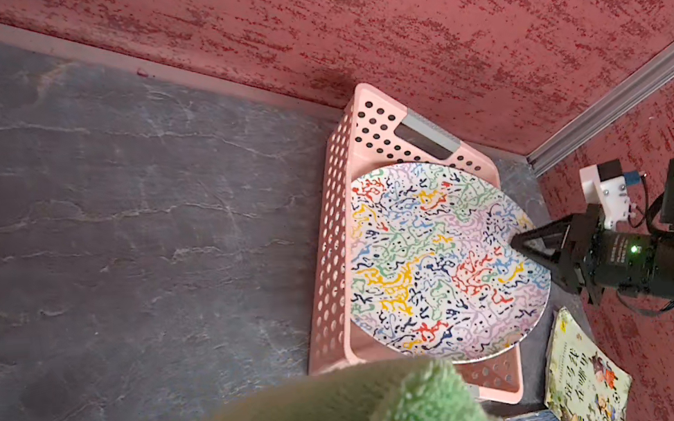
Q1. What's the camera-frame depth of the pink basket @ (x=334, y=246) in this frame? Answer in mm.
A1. About 448 mm.

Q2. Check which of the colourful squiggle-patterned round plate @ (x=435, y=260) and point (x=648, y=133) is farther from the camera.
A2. Point (x=648, y=133).

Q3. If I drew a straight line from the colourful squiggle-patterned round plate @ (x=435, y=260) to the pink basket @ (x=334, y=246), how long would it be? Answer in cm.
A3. About 12.3 cm.

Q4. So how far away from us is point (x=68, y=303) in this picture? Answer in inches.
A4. About 14.6 in.

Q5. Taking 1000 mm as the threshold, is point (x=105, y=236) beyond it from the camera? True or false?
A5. False.

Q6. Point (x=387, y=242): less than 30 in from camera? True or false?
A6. True.

